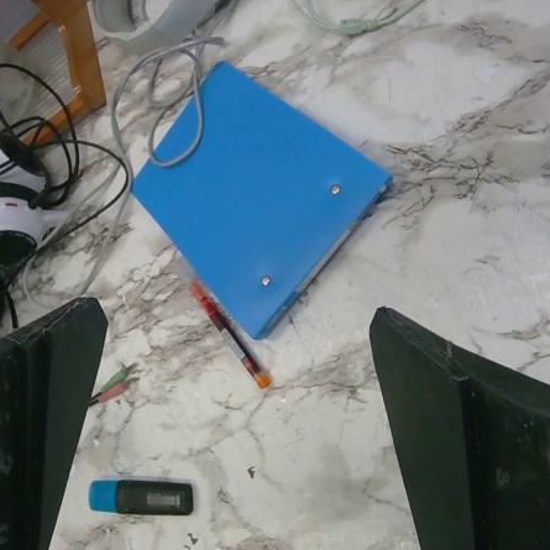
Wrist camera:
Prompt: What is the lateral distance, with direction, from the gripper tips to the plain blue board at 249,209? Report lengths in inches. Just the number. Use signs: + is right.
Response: 0.3

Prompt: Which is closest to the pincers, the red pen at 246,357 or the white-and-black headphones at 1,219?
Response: red pen

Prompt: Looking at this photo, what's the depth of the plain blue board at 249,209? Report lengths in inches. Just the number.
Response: 16.0

